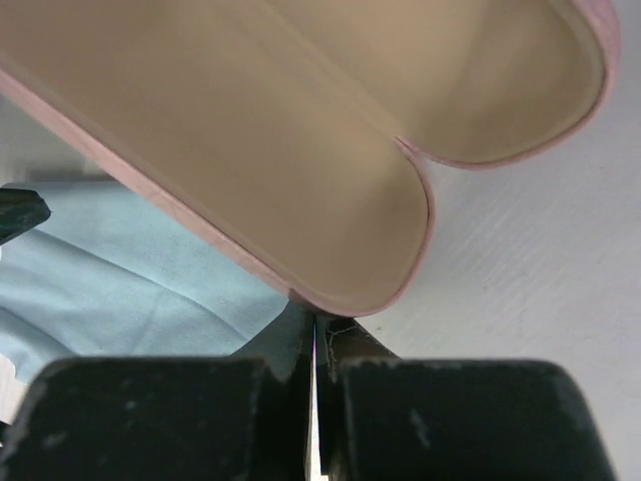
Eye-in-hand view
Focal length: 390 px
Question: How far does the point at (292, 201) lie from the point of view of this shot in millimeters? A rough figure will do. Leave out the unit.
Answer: 106

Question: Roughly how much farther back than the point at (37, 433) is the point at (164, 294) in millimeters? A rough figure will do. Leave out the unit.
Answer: 126

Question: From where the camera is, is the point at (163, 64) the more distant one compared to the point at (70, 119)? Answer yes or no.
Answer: Yes.

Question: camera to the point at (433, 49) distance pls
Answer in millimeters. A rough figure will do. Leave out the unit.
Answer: 111

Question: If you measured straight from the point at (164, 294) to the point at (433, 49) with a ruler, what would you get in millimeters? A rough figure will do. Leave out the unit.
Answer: 130

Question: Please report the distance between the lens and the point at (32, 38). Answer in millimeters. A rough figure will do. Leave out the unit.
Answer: 88

